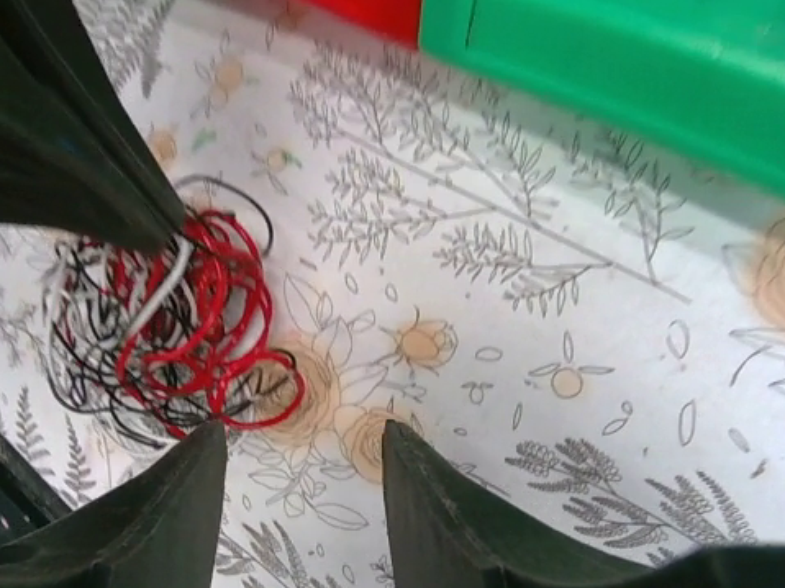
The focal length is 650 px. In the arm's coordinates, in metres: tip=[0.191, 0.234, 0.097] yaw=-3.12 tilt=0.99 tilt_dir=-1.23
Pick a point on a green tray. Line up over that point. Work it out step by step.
Green tray: at (698, 51)
Spot straight below the gripper: (408, 420)
Offset right in the image: about 0.086 m
Offset up in the image: about 0.088 m
Image right, in the arm's axes = (cos(yaw), sin(yaw)) = (cos(-3.12), sin(-3.12)) = (-1.000, -0.022)
Image up, in the arm's axes = (-sin(yaw), cos(yaw)) = (0.022, -1.000)
Move = offset right * image right + offset up * image up = 0.086 * (-1.000, -0.022) + 0.088 * (0.022, -1.000) = (-0.084, -0.090) m
New position = tip + move = (0.191, 0.234) + (-0.084, -0.090) = (0.107, 0.144) m
Distance to move = sqrt((-0.084)^2 + (-0.090)^2) = 0.123 m
Lined up before moving (within 0.02 m)? 0.123 >= 0.02, so no
